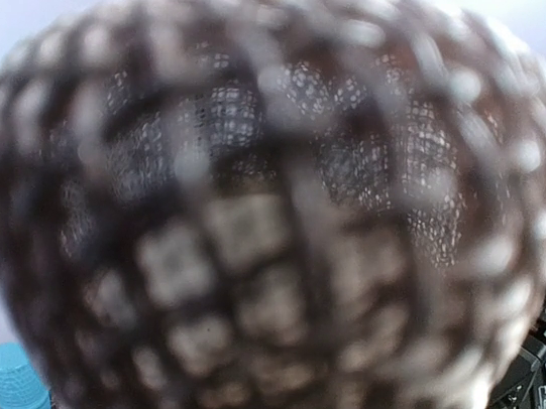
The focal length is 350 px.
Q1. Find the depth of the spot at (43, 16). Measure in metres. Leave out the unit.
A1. 0.42

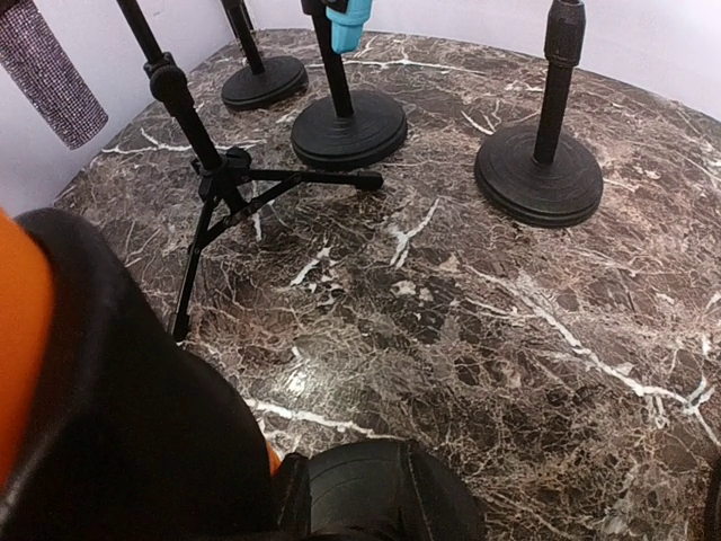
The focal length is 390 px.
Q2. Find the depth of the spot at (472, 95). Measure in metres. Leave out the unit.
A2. 0.36

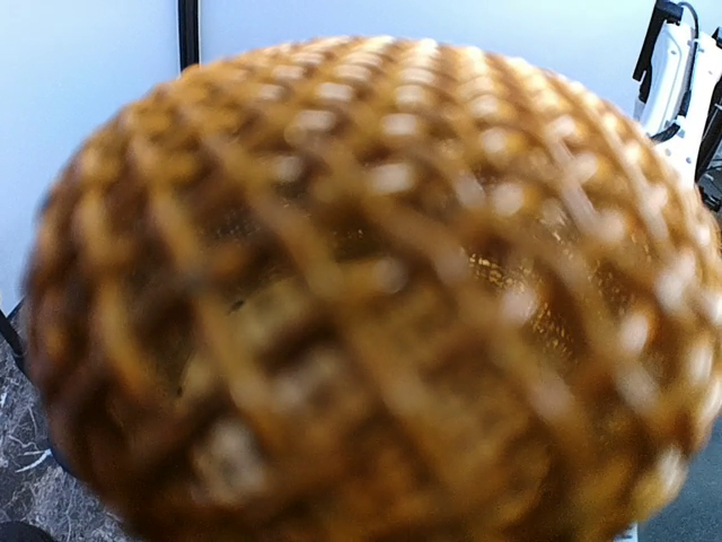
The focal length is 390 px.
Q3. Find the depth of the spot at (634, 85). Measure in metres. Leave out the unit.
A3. 0.49

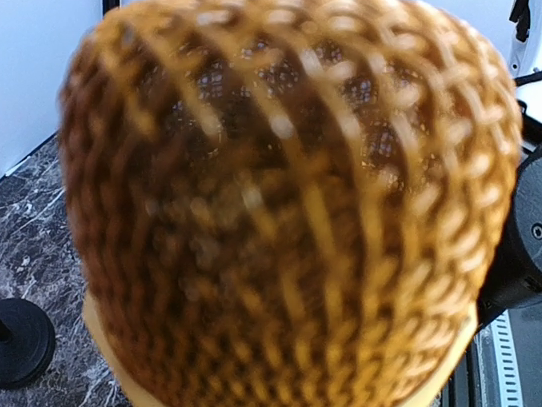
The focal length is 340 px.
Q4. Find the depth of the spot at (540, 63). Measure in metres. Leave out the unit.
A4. 0.19

